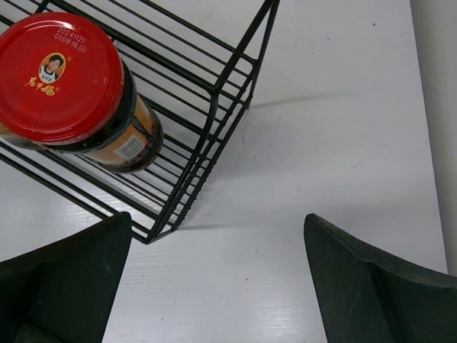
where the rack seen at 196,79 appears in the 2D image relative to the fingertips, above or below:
above
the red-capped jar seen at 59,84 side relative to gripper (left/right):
left
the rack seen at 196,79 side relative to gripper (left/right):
left
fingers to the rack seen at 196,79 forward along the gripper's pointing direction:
8.0 cm
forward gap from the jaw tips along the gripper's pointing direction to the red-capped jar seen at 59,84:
4.5 cm
